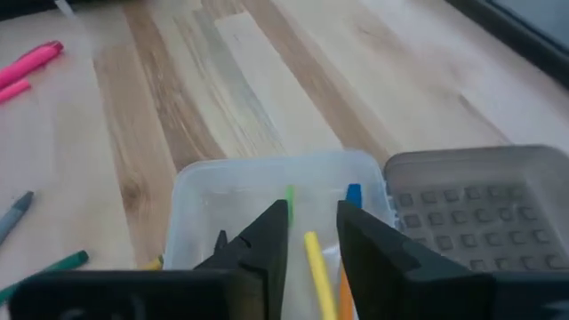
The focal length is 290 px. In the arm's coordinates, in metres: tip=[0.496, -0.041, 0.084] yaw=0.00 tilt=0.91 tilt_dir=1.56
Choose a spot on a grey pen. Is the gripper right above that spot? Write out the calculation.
Grey pen: pixel (20, 205)
Spot straight below the gripper: (299, 263)
Error right in the image ≈ -0.205 m
Error up in the image ≈ 0.040 m
Image right, in the arm's axes = (cos(yaw), sin(yaw)) = (cos(0.00), sin(0.00)) = (1.000, 0.000)
Image up, in the arm's axes = (-sin(yaw), cos(yaw)) = (0.000, 1.000)
Move = error right × image right + error up × image up = -0.205 × (1.000, 0.000) + 0.040 × (0.000, 1.000) = (-0.205, 0.040) m
Target = tip + move = (0.496, -0.041) + (-0.205, 0.040) = (0.291, -0.001) m
Distance to move = √((-0.205)² + 0.040²) = 0.209 m
Lined up (within 0.02 m)? 0.209 ≥ 0.02, so no
